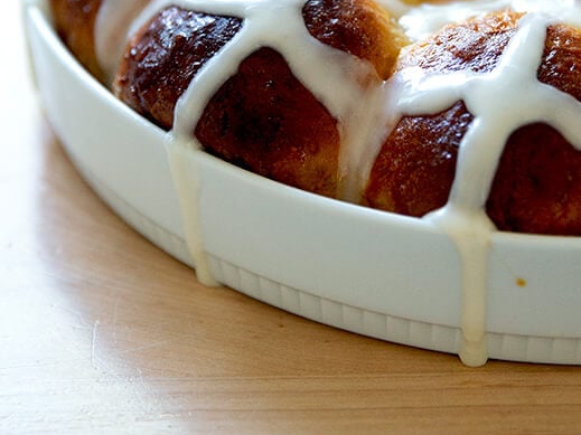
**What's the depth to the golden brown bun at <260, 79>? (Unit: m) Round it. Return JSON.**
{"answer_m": 0.51}

